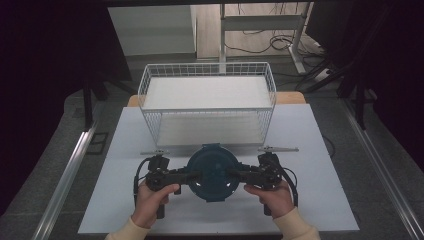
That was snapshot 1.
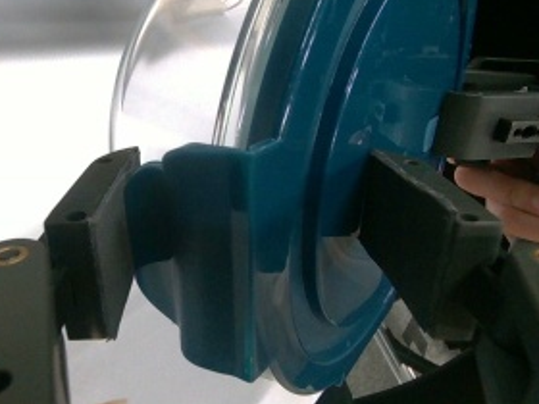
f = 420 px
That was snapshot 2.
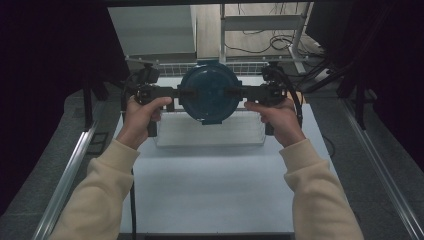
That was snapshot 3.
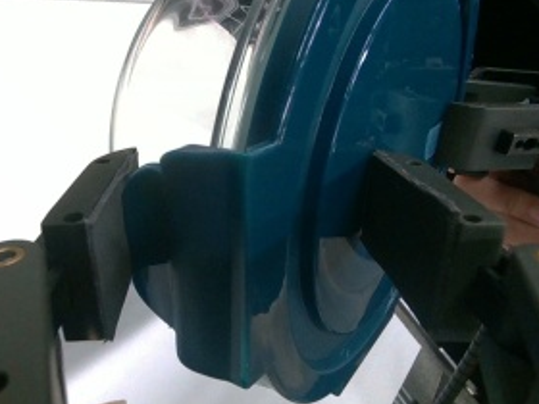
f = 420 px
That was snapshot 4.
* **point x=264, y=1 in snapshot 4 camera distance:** 8.8 cm
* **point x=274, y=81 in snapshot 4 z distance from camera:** 8.3 cm
